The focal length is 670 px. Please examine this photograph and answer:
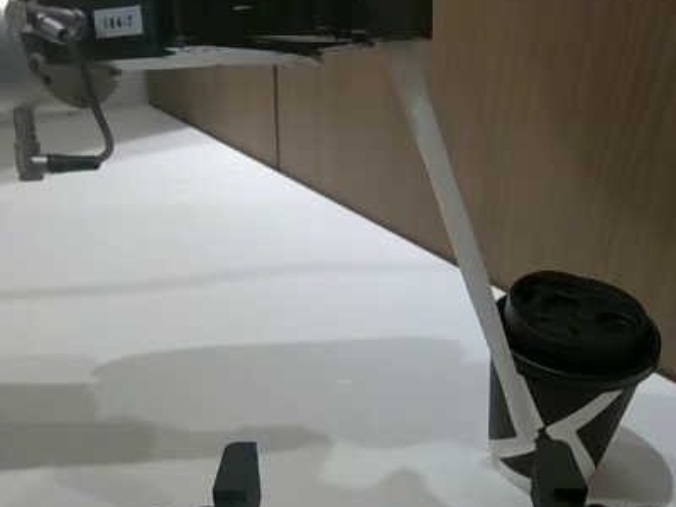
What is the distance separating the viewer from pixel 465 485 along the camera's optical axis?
37.5cm

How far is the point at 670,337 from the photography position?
461mm

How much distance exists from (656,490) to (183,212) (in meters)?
0.522

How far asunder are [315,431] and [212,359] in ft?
0.360

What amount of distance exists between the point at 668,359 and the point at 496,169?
7.82 inches

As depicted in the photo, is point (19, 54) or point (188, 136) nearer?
point (19, 54)

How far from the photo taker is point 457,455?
0.397m

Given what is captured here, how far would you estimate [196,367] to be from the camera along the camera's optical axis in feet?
1.562

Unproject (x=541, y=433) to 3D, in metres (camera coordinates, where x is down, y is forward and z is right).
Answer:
(0.094, 0.338, 0.106)

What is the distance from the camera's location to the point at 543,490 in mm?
148

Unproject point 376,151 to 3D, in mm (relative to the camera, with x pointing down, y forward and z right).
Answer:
(-100, 668, 38)

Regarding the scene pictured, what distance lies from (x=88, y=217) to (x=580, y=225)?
0.487m

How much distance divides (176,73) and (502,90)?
0.596 meters

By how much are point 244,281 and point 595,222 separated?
29.3 centimetres

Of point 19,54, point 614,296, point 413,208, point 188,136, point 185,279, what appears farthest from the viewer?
point 188,136

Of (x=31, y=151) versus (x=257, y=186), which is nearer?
(x=31, y=151)

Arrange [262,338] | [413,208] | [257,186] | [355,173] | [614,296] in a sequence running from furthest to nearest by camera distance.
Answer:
[257,186] > [355,173] > [413,208] > [262,338] > [614,296]

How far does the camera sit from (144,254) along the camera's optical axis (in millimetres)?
630

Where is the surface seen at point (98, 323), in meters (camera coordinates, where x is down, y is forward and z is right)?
(0.056, 0.526, -0.189)

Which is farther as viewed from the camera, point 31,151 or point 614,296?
point 614,296

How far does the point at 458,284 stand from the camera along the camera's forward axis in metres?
0.582

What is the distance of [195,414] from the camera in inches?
16.99

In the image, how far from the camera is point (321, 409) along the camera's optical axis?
0.434m
